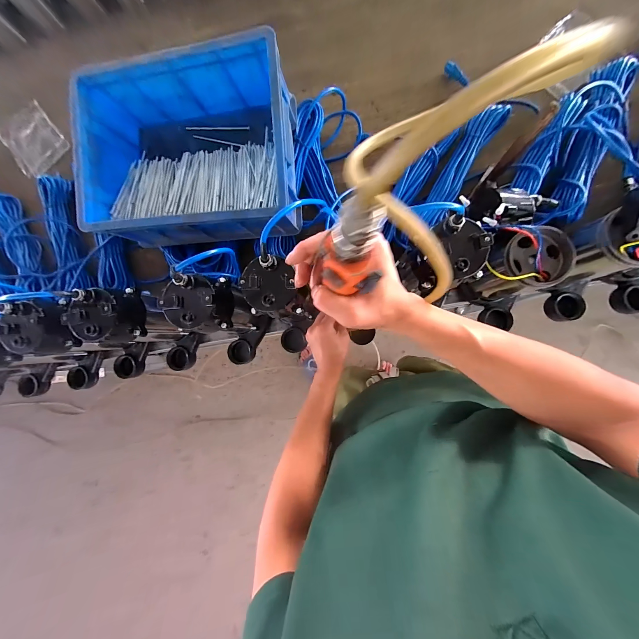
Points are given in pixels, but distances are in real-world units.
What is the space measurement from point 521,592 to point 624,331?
171.5 centimetres

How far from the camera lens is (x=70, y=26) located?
2.761 ft

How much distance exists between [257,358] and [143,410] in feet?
1.972

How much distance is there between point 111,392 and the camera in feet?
4.890

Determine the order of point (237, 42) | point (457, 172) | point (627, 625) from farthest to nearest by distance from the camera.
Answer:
point (457, 172), point (237, 42), point (627, 625)

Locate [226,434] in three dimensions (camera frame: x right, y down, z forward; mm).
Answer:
(-545, 677, 1605)

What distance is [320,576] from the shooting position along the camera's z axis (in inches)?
9.59

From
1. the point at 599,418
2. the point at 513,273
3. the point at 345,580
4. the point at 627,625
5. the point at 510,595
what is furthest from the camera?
the point at 513,273

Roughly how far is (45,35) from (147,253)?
2.661ft

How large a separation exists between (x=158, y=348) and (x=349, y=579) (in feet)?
2.084

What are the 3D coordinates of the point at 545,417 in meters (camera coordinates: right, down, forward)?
(0.237, 0.104, 0.288)

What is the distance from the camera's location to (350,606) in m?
0.211

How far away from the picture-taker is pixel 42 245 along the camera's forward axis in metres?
0.748

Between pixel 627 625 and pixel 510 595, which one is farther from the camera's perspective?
pixel 510 595

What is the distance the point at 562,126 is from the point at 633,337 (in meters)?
1.307

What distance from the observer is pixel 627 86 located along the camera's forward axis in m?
0.561

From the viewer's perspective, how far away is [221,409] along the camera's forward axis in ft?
4.951

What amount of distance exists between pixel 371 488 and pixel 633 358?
1.678 m

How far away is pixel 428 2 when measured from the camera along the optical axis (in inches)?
24.95

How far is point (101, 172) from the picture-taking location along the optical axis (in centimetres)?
55.5

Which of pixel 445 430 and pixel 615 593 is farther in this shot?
pixel 445 430

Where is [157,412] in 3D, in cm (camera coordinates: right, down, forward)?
(-82.7, 47.3, 139.3)

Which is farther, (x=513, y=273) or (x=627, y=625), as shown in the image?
(x=513, y=273)
